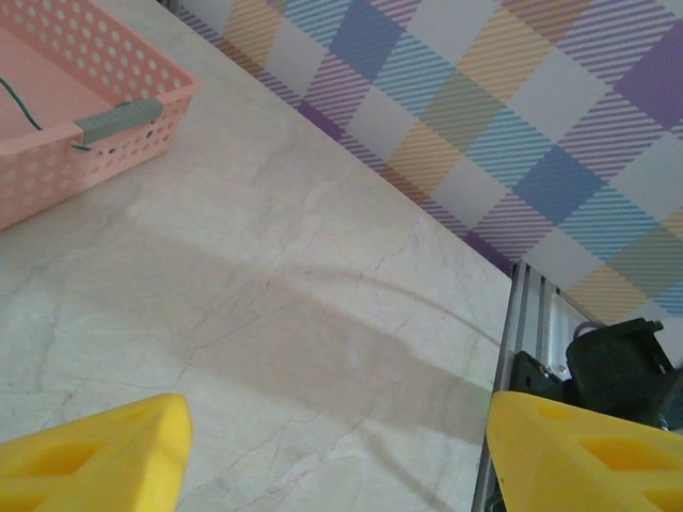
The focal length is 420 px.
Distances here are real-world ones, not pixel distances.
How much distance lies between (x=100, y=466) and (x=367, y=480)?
280mm

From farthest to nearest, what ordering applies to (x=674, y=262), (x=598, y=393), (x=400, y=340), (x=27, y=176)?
(x=674, y=262) → (x=400, y=340) → (x=598, y=393) → (x=27, y=176)

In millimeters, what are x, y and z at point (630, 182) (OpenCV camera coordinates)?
(394, -100, 554)

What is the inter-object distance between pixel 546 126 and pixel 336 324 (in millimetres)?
413

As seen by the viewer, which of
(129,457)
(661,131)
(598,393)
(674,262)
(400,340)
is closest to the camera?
(129,457)

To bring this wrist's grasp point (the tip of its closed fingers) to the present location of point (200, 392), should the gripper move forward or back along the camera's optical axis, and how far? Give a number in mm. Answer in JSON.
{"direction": "forward", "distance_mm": 195}

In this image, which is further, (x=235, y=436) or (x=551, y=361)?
(x=551, y=361)

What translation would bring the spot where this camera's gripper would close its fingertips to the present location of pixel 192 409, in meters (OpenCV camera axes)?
(-0.096, 0.066, 0.185)

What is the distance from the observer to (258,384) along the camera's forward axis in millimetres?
312

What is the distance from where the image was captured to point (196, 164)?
1.438ft

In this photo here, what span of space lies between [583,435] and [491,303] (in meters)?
0.496

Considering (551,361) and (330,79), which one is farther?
(330,79)

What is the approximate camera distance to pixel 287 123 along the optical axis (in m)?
0.587

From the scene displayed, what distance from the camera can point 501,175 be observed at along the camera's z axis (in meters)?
0.619

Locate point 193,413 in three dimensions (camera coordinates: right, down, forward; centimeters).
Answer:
(-9.4, 10.3, 27.7)

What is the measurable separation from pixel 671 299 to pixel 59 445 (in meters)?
0.752

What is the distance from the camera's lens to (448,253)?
1.869 feet

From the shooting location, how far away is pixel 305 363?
345 millimetres

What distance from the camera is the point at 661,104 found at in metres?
0.503

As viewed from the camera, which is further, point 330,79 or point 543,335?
point 330,79

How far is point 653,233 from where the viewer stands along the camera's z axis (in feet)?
1.871

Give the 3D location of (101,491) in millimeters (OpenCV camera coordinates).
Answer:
(-34, 34, 61)

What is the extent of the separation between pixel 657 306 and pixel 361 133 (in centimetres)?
51.8

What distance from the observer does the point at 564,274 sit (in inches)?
25.52

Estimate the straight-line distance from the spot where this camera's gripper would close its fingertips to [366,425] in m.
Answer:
0.261

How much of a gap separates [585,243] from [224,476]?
1.918ft

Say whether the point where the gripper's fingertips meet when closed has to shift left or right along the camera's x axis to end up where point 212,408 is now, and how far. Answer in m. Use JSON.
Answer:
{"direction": "left", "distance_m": 0.084}
